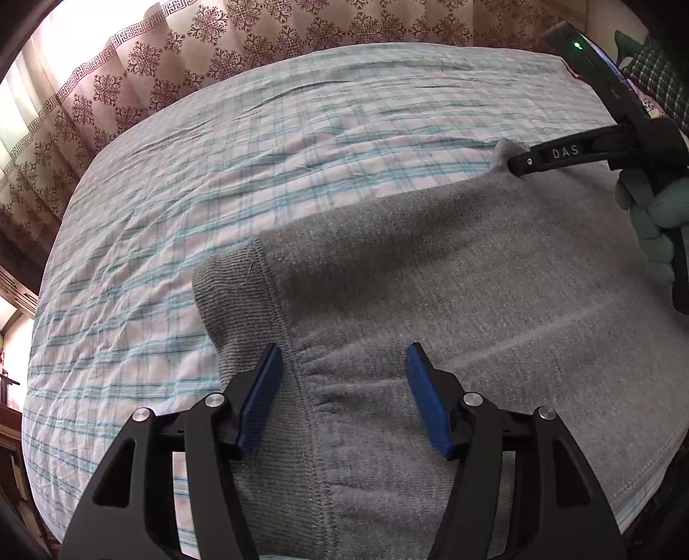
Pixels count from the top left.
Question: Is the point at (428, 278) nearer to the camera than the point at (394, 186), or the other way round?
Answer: The point at (428, 278)

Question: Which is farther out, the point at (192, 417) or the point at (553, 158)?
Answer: The point at (553, 158)

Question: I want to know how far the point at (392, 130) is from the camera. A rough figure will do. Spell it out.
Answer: Twenty-four centimetres

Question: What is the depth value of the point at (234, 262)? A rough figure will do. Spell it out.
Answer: Thirteen centimetres

